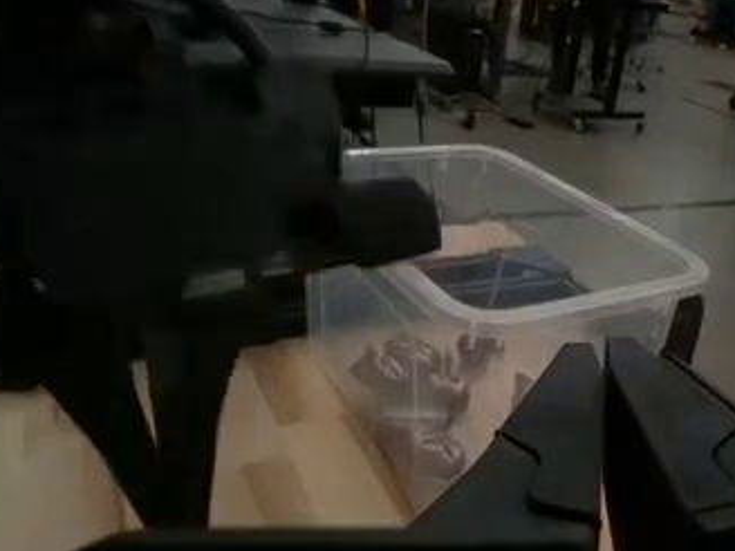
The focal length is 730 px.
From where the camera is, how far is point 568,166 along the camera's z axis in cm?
381.6

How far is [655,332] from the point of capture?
405 mm

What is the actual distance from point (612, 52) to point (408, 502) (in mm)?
4456

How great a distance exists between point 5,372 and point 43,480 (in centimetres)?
27.9

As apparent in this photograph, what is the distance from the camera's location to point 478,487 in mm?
64

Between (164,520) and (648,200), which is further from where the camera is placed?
(648,200)

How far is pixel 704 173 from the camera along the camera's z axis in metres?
3.936

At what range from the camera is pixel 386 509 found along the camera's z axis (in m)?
0.430

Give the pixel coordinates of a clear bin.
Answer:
(516,287)

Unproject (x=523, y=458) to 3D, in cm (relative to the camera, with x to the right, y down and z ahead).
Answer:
(1.5, 1.7, 6.8)

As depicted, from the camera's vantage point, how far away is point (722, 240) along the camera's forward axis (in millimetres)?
3107

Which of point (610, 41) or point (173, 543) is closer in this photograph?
point (173, 543)

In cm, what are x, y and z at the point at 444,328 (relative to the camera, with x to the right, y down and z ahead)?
(3.8, 2.5, 35.2)

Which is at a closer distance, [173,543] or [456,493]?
[173,543]

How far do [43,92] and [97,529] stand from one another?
0.288 m

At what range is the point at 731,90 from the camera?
507.5 cm

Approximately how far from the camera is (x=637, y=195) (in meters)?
3.494

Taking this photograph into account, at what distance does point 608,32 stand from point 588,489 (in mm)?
4762
